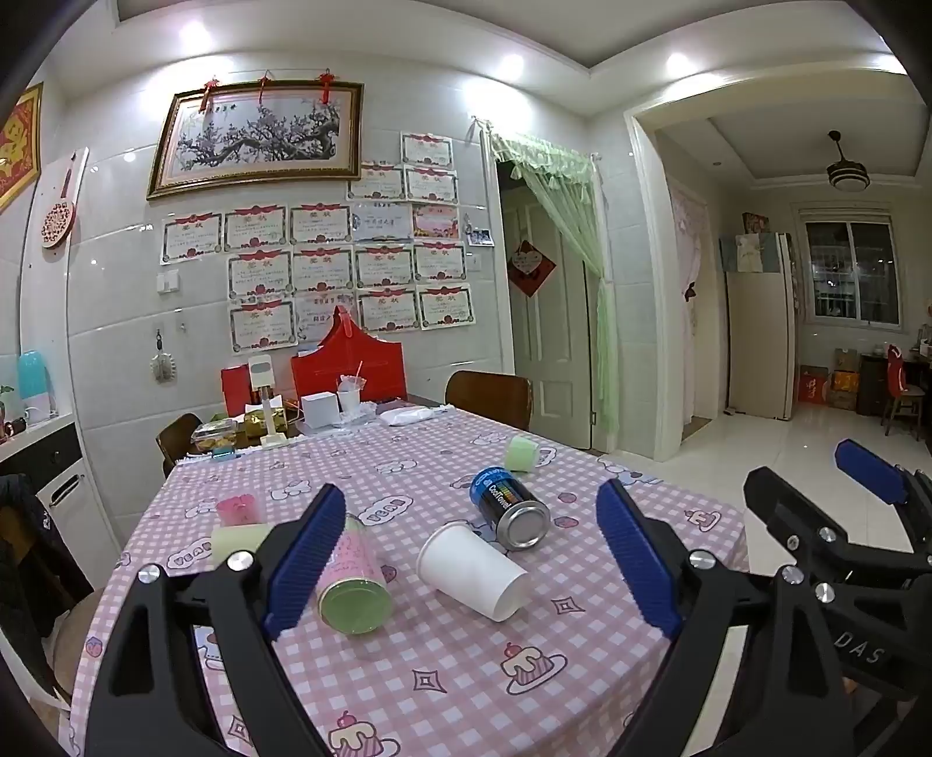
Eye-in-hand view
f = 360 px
Q: What's nearer the camera in this picture, the blue can near (x=510, y=508) or the pink checked tablecloth near (x=443, y=670)?
A: Between the blue can near (x=510, y=508) and the pink checked tablecloth near (x=443, y=670), the one more in the foreground is the pink checked tablecloth.
Q: Given the pink cup near (x=239, y=510) and the green cup near (x=523, y=453), return the one farther from the camera.
A: Of the two, the pink cup near (x=239, y=510) and the green cup near (x=523, y=453), the farther is the green cup.
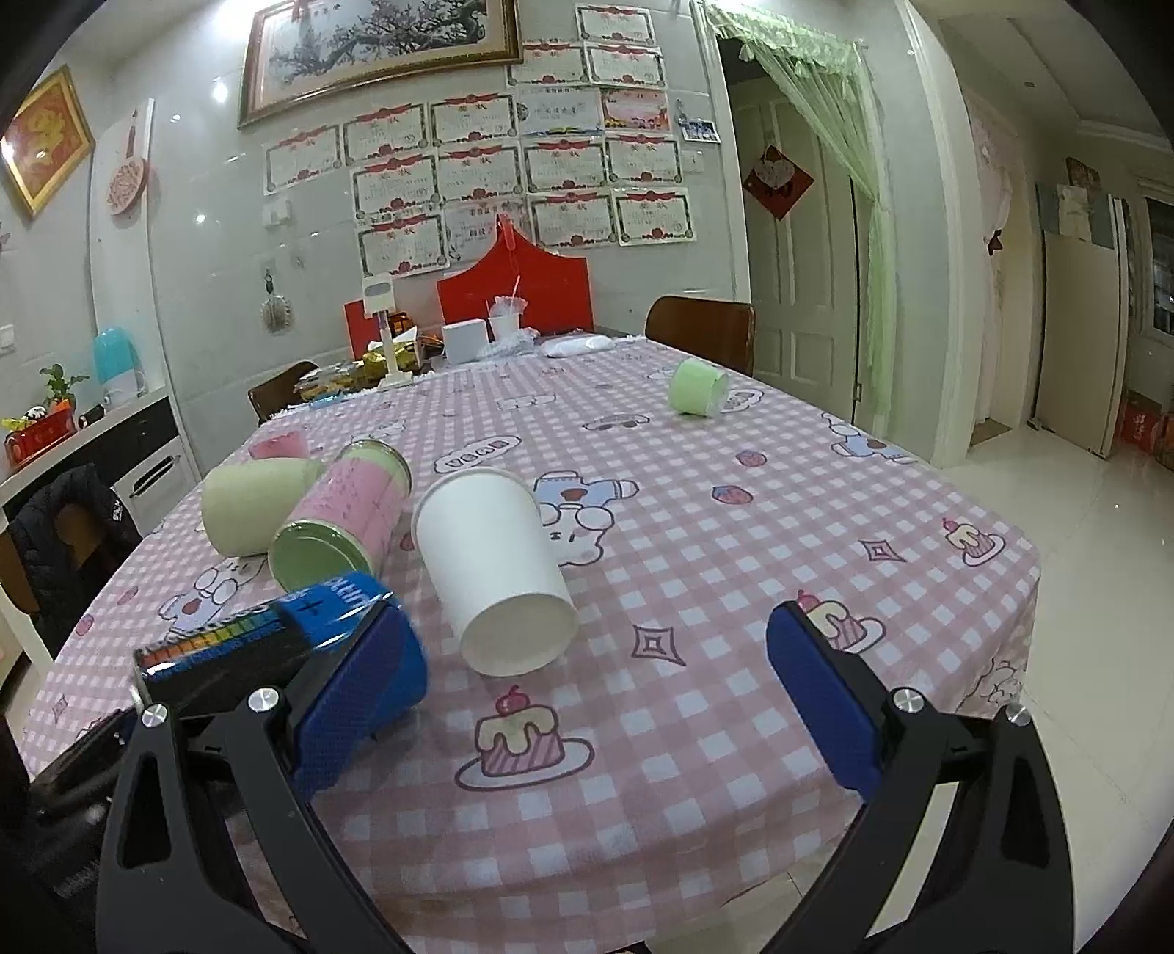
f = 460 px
Q: What's nearer the camera in this picture, the white paper cup near (x=495, y=573) or the small green cup near (x=698, y=388)?
A: Between the white paper cup near (x=495, y=573) and the small green cup near (x=698, y=388), the one more in the foreground is the white paper cup.
